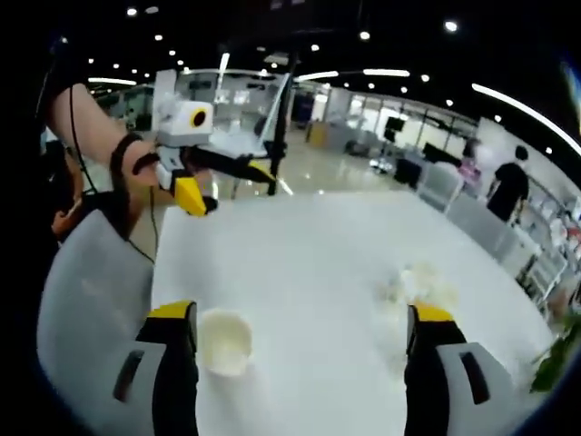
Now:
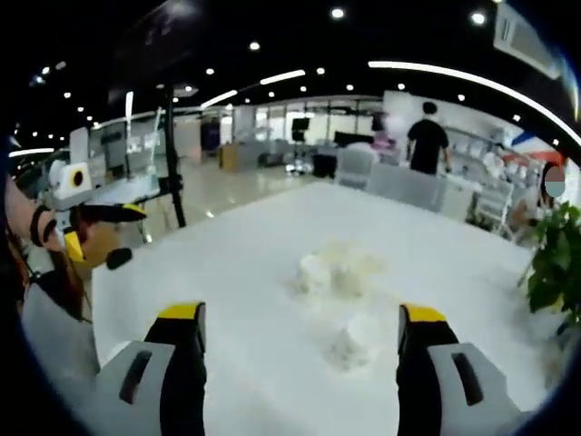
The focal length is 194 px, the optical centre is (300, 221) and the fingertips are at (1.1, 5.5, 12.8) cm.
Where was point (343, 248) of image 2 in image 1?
[432, 272]
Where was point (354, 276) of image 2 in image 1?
[434, 301]
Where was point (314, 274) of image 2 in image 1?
[407, 289]
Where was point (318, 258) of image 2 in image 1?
[413, 275]
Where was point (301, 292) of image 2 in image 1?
[388, 301]
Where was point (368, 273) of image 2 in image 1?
[444, 302]
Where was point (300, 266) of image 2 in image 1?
[400, 278]
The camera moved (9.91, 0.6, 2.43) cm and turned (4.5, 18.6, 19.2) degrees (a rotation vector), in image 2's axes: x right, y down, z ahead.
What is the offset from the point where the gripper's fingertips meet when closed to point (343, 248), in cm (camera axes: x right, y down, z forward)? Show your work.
Same point in image 1: (432, 272)
Lens distortion: too large to triangulate
Estimated depth ≈ 36.8 cm
Right of the camera ≈ 8.3 cm
Down from the camera ≈ 5.3 cm
Offset = (right, down, depth) − fingertips = (8.3, 5.3, 36.8) − (1.1, 5.5, 12.8) = (7.2, -0.2, 24.0) cm
If I closed now, would that point be between the fingertips? no
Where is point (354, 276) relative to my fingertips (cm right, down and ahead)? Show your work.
Same point in image 1: (434, 301)
Lens distortion: too large to triangulate
Estimated depth ≈ 30.3 cm
Right of the camera ≈ 8.9 cm
Down from the camera ≈ 9.2 cm
Offset = (right, down, depth) − fingertips = (8.9, 9.2, 30.3) − (1.1, 5.5, 12.8) = (7.8, 3.7, 17.5) cm
If I closed now, would that point be between the fingertips? no
